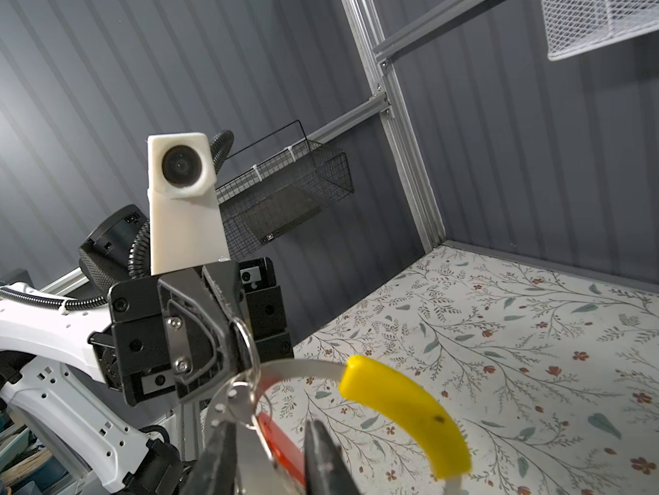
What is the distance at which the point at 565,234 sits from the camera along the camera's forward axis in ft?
2.213

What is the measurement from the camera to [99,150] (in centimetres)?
57.7

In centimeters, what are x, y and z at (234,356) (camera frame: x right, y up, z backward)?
(-3.5, -3.7, -11.2)

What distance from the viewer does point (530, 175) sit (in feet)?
2.183

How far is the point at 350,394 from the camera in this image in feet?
0.365

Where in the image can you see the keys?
(279, 446)

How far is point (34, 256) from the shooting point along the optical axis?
1.808 feet

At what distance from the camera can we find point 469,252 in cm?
82.3

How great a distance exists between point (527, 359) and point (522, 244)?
11.91 inches

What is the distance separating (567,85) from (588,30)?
7.44 inches

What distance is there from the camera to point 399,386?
0.110 metres

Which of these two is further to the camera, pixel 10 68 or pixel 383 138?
pixel 383 138

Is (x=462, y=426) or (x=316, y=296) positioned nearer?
(x=462, y=426)

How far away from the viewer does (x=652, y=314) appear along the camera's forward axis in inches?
20.78

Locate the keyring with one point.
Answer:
[301,368]

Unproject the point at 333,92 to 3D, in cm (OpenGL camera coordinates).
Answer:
(0.1, 33.8, -77.5)

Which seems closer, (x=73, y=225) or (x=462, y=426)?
(x=462, y=426)

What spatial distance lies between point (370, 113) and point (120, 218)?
0.694 metres

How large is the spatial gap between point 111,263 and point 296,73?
63.4cm

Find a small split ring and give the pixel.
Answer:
[248, 342]
